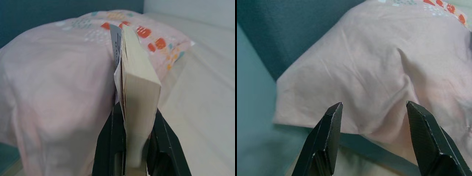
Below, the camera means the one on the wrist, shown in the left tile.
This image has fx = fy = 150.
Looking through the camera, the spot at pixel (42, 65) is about 8.5 inches away.
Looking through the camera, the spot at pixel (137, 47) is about 4.1 inches away.
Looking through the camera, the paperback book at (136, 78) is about 2.5 inches away.
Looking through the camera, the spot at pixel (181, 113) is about 13.7 inches away.
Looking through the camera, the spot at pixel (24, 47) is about 10.2 inches away.
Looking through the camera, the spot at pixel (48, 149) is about 6.9 inches away.
